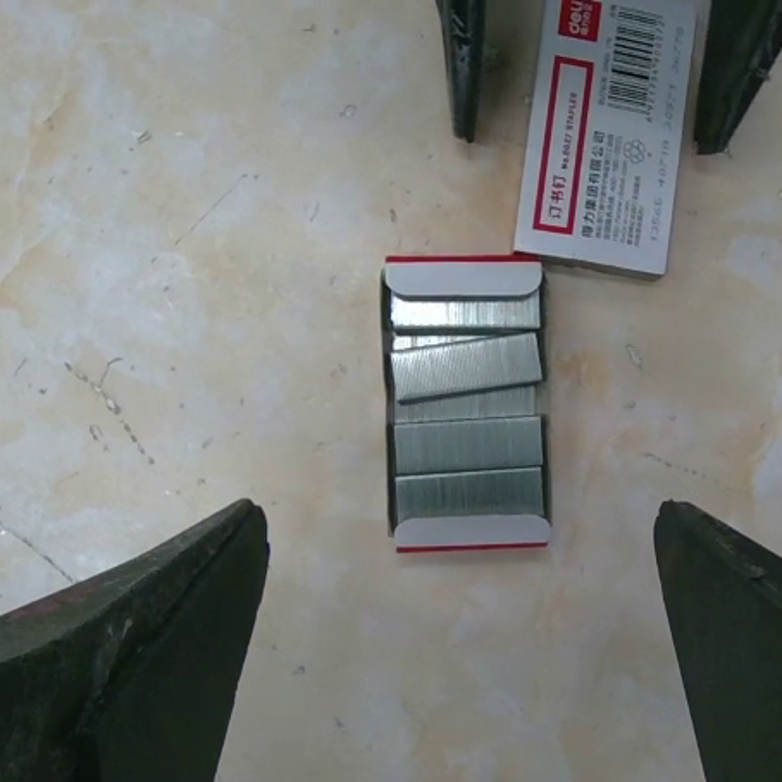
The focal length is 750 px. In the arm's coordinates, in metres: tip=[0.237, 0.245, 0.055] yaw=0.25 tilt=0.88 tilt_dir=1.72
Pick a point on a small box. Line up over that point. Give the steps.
Small box: pixel (608, 112)
Where the gripper would land: (450, 502)
Gap right in the picture ≈ 0.037 m
Gap up in the picture ≈ 0.096 m
Picture right, in the arm's axes = (cos(yaw), sin(yaw)) = (cos(0.25), sin(0.25)) = (0.969, 0.247)
Picture up, in the arm's axes = (-sin(yaw), cos(yaw)) = (-0.247, 0.969)
Move = gap right * picture right + gap up * picture up = 0.037 * (0.969, 0.247) + 0.096 * (-0.247, 0.969) = (0.012, 0.102) m
Goal = tip + move = (0.237, 0.245) + (0.012, 0.102) = (0.249, 0.347) m
Distance to move = sqrt(0.012^2 + 0.102^2) = 0.103 m
Lined up to begin with (within 0.02 m)? 0.103 >= 0.02, so no
